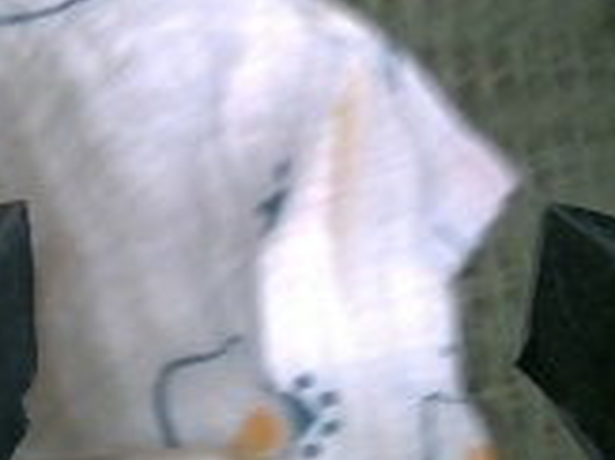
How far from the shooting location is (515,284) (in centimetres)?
19.8

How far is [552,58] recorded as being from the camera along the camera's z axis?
0.203 m

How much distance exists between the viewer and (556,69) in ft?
0.666

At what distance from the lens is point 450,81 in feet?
0.638

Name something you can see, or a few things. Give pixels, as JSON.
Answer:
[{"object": "cloth", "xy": [167, 190]}]

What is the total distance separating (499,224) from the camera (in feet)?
0.647

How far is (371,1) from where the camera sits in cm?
18.9

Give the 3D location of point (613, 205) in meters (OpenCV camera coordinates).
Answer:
(0.072, -0.006, 0.206)

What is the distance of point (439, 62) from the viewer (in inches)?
7.64

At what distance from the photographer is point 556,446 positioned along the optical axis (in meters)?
0.199
